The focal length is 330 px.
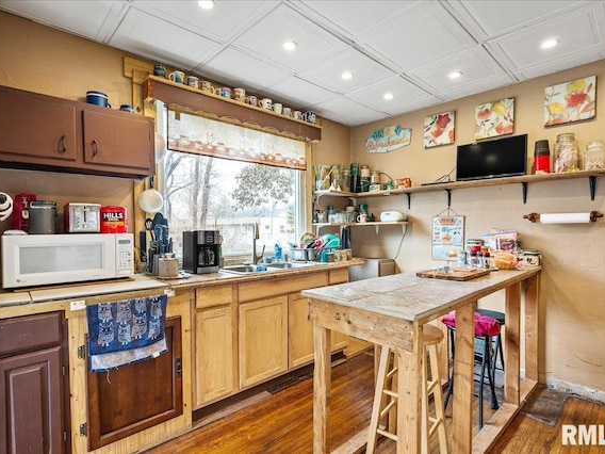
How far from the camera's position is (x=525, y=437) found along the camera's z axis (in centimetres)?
203

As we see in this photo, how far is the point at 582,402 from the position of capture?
243cm

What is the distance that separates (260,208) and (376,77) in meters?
1.62

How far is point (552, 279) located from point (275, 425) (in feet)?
8.06

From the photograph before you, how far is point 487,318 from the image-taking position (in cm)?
227

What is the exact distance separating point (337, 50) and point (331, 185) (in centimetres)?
156

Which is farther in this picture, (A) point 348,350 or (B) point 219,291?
(A) point 348,350

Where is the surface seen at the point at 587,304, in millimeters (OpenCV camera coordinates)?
(2221, 601, 2512)

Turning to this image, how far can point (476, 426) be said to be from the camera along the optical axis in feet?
7.12

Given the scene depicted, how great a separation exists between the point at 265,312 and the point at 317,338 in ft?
3.40

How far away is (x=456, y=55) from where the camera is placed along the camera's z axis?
2382mm

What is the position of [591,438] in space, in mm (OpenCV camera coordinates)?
(1802, 1316, 2007)

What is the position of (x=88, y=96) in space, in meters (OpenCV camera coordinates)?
(-1.35, -0.83, 2.10)

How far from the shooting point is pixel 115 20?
2.02 meters

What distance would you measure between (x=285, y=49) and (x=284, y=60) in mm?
155

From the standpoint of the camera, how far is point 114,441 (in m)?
1.82

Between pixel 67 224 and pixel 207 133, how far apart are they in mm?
1258

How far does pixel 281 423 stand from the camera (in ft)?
7.13

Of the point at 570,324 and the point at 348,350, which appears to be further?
the point at 348,350

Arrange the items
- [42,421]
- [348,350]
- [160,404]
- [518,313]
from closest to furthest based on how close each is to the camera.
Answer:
[42,421], [160,404], [518,313], [348,350]

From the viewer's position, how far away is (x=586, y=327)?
99.0 inches

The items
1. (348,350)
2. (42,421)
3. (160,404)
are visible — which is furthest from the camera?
(348,350)

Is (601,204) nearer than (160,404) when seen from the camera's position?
No
